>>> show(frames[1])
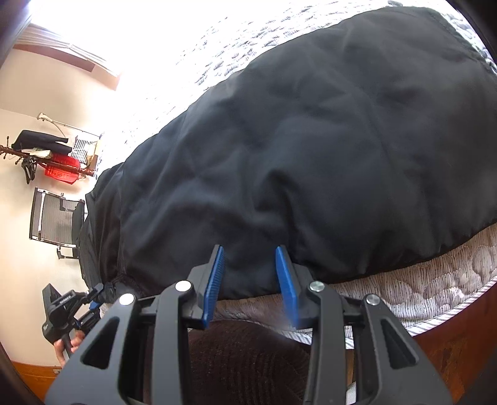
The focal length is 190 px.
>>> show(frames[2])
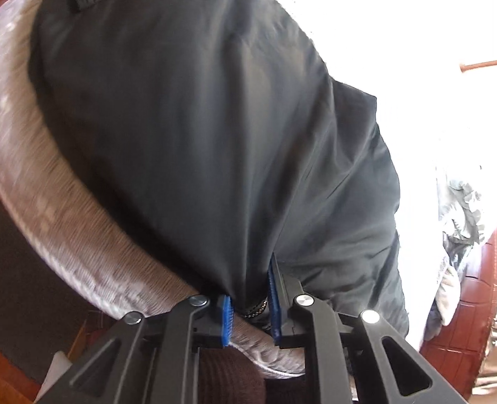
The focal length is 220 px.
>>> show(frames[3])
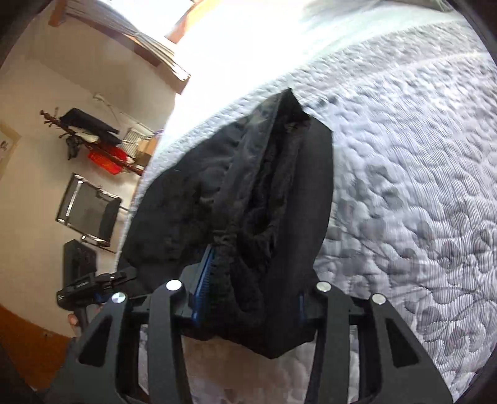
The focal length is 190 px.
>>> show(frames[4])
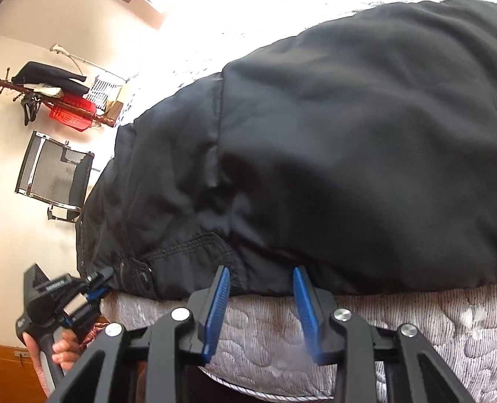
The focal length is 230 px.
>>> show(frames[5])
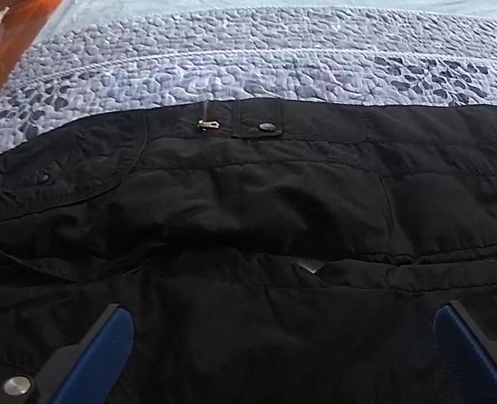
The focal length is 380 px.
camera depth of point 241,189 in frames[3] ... 108 millimeters.
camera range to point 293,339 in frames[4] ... 107 millimeters.
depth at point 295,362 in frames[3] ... 113 millimeters.
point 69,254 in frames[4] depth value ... 1478 millimeters.
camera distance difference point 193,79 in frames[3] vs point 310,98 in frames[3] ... 813 millimeters.
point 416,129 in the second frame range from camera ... 714 millimeters.
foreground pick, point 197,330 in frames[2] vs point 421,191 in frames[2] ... Point 197,330 in frames[2].
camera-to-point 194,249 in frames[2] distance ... 94 millimeters.
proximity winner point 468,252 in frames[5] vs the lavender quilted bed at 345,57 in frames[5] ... Point 468,252 in frames[5].
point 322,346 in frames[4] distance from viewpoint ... 61 millimeters.
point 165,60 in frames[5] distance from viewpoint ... 513 millimeters.
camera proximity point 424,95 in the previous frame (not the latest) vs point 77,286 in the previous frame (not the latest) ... Point 424,95 in the previous frame (not the latest).
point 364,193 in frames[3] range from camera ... 130 millimeters.
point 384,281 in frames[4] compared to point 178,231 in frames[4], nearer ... Point 384,281 in frames[4].
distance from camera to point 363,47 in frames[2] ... 480 millimeters.
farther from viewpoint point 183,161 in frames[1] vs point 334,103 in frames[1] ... Point 183,161 in frames[1].
